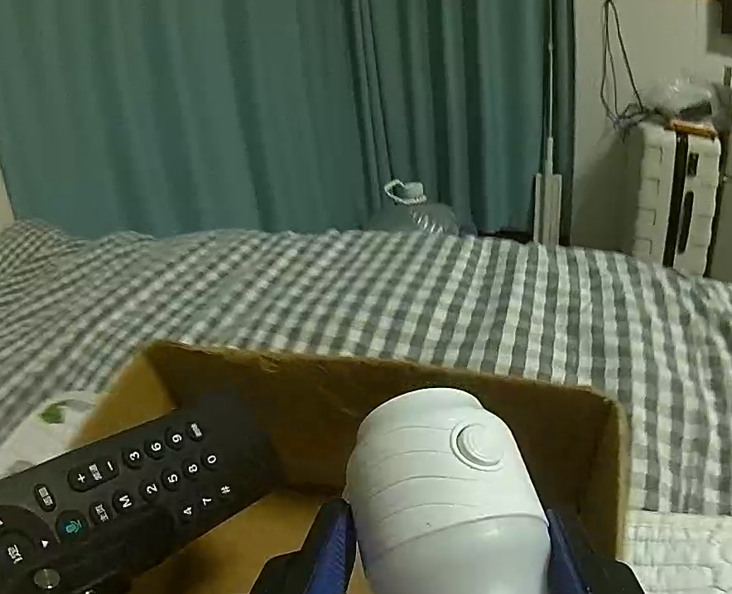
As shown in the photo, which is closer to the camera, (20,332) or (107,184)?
(20,332)

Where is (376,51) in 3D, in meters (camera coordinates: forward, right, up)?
(2.052, 0.008, 1.074)

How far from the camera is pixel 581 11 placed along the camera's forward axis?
163.2cm

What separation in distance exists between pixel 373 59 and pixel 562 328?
6.622ft

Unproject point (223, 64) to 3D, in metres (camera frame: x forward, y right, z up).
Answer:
(1.409, -0.449, 0.714)

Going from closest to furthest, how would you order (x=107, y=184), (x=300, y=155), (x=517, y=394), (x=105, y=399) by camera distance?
(x=517, y=394) < (x=105, y=399) < (x=107, y=184) < (x=300, y=155)

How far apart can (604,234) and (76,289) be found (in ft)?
6.528

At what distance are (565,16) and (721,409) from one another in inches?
75.26

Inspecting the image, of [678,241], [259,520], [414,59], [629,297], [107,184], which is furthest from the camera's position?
[414,59]

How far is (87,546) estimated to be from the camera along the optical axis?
0.110 m

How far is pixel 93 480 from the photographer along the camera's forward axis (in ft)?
0.428

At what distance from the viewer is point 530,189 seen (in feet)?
6.855

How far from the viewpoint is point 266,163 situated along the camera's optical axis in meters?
1.672

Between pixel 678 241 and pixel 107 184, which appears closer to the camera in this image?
pixel 107 184

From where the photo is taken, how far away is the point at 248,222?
1618mm

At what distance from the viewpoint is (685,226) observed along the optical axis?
1.428 m

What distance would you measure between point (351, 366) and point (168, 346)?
94 millimetres

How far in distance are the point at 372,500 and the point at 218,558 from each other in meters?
0.201

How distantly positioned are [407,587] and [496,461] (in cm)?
3.3

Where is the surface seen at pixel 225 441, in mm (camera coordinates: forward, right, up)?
(176, -52, -50)

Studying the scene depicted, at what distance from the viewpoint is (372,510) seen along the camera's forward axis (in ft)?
0.331

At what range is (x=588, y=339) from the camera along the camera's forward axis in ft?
1.101

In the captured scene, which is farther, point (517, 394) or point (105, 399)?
point (105, 399)
